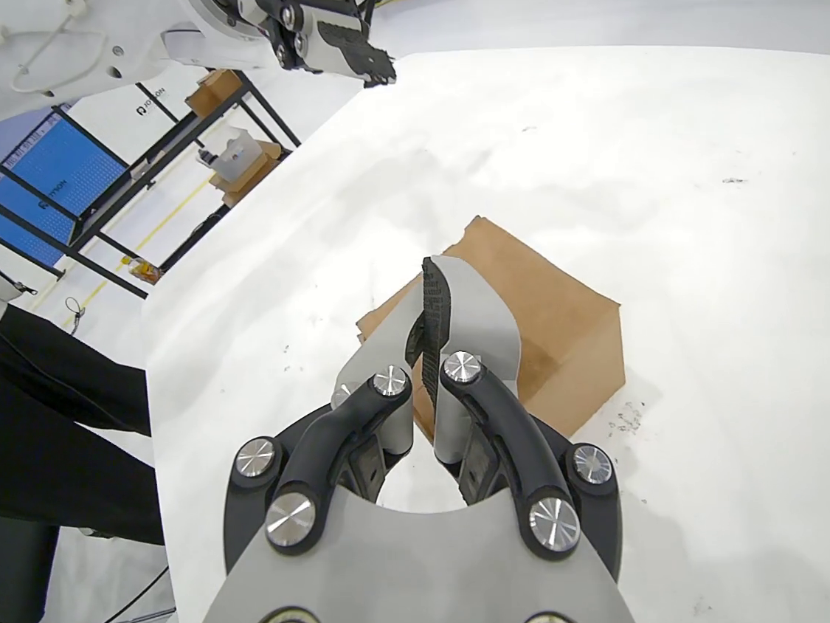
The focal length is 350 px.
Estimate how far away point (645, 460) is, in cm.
15.6
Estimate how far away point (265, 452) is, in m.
0.07
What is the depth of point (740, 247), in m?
0.18
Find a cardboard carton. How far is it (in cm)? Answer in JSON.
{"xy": [571, 333], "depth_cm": 12.2}
